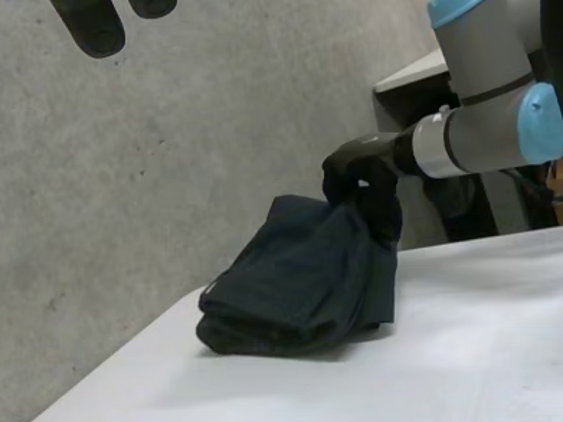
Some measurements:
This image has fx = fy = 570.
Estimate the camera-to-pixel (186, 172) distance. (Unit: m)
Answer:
1.000 meters
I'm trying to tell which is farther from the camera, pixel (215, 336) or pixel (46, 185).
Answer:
pixel (46, 185)
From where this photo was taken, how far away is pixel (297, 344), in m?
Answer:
0.578 meters
